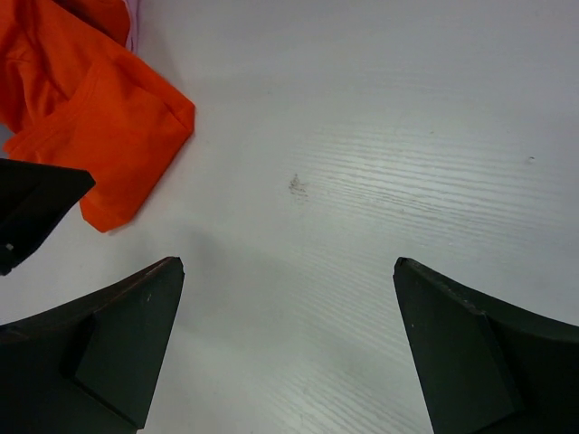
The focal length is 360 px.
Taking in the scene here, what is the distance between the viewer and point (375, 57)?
243 mm

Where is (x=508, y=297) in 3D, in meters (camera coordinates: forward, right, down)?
(0.174, 0.110, 0.041)

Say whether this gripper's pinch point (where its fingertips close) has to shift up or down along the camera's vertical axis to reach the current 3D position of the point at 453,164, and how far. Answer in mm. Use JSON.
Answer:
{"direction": "up", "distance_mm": 50}

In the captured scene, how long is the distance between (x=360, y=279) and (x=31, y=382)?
0.179 meters

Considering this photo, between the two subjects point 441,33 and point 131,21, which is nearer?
point 441,33

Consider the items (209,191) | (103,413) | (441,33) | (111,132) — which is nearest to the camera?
(103,413)

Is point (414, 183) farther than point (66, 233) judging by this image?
No

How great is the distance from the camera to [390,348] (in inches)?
7.86

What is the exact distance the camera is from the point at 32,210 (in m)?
0.214

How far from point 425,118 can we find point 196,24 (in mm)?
279

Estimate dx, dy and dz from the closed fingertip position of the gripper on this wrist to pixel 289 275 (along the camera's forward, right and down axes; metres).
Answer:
(0.098, 0.002, 0.021)

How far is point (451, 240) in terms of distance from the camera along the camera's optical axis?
0.193 m

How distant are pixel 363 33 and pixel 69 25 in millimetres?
302

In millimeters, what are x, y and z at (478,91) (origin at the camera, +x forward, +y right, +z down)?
(201, 109, -71)

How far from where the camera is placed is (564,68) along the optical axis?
18.0 cm

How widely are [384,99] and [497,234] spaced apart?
0.109 metres

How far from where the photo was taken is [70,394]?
7.5 centimetres

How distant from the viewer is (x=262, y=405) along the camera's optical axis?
0.238 metres

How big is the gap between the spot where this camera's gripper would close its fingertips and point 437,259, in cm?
9.5

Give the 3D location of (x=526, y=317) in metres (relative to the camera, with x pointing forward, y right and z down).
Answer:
(0.081, 0.055, 0.023)

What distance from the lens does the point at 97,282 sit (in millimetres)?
383

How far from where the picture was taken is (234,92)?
1.041 ft

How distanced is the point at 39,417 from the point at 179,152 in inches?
11.81

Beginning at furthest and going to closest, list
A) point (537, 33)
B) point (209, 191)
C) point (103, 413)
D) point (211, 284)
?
point (209, 191) > point (211, 284) > point (537, 33) > point (103, 413)

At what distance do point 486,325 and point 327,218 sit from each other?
6.46 inches

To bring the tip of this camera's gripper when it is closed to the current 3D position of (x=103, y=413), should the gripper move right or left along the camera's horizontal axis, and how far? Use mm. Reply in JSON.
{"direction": "left", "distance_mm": 46}

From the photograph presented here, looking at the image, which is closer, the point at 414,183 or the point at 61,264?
the point at 414,183
